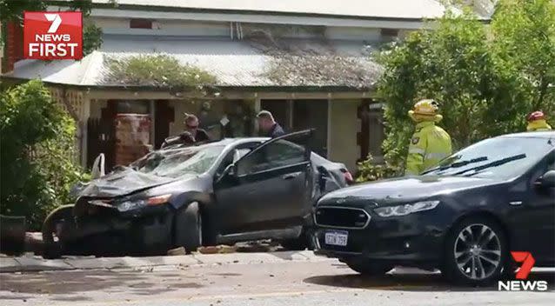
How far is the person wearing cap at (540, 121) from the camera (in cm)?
1596.9
